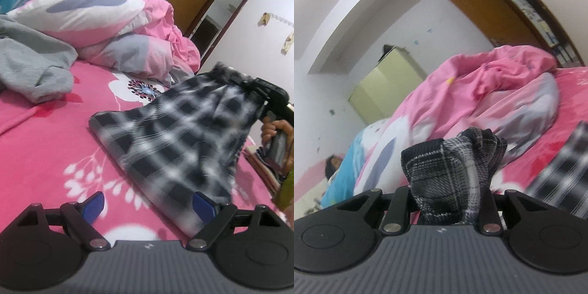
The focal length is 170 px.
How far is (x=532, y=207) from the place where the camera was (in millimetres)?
71

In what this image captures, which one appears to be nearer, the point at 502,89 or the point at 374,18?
the point at 502,89

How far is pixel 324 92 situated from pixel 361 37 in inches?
44.95

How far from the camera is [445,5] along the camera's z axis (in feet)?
5.911

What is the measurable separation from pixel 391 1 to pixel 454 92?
258.1 centimetres

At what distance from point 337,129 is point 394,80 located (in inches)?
38.67

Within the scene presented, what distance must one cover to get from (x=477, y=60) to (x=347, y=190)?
86.1 cm

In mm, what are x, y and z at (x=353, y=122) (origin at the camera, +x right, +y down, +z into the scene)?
(-1253, -344, 2167)

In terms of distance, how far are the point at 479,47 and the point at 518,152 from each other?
217.0 cm

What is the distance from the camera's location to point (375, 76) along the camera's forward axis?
201.5cm

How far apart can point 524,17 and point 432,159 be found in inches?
110.84

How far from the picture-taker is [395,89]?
6.793 ft

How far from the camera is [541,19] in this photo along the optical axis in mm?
1679

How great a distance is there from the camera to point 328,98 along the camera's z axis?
194.3cm

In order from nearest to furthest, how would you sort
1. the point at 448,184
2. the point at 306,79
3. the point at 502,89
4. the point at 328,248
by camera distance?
the point at 328,248 < the point at 448,184 < the point at 502,89 < the point at 306,79

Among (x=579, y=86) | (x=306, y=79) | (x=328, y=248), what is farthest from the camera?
(x=306, y=79)

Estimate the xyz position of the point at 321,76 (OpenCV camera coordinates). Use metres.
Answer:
(-1.871, -1.088, 1.974)

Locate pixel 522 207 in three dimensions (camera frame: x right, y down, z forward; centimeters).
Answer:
(3.8, 2.8, 6.9)

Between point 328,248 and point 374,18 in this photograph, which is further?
point 374,18

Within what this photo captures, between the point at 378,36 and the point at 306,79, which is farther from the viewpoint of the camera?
the point at 378,36

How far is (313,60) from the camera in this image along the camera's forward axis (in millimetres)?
1603

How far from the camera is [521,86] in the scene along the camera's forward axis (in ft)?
1.926

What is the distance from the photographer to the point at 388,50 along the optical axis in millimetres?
1885
